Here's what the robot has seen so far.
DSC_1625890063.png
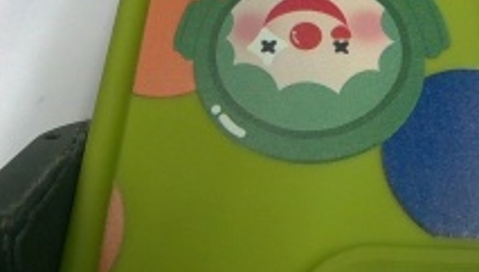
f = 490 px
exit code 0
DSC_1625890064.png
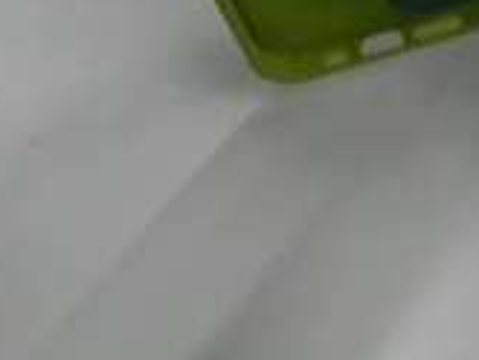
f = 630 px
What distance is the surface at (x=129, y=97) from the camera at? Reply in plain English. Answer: It's 20.3 cm away.
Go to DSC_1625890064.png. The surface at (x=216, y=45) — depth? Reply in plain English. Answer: The camera is 22.0 cm from the surface at (x=216, y=45).
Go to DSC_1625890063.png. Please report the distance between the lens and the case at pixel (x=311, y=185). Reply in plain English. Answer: The camera is 6.7 cm from the case at pixel (x=311, y=185).
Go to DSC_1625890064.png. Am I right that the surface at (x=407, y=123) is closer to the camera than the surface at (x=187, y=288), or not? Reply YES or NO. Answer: NO
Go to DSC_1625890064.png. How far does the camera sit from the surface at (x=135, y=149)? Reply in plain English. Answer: The depth is 19.3 cm.
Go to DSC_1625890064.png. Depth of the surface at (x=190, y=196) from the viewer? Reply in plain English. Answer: It's about 18.8 cm away.
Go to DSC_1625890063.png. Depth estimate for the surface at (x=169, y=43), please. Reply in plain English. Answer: 8.0 cm or so.
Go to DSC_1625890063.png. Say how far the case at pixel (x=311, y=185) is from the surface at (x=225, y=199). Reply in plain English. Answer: Roughly 1.2 cm in a straight line.
